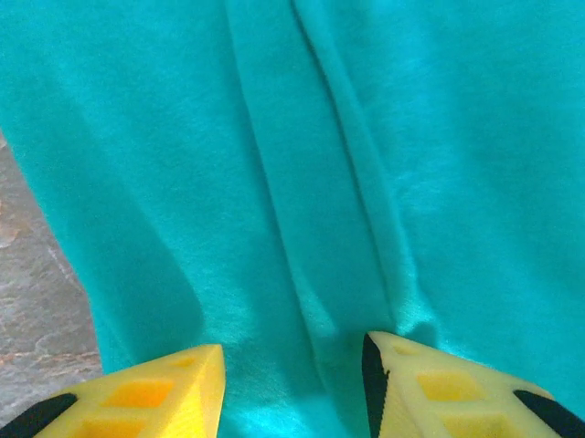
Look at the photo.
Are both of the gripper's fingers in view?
Yes, both are.
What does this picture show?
A teal cloth with a few folds lies on a grey-brown surface, with two yellow and black gripper fingers at the bottom edge.
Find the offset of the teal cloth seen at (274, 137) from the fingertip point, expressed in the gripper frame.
Approximately 0.5 cm left, 5.3 cm up and 1.5 cm forward.
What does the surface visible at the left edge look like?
It has a mottled, stone-like look in grey and brown.
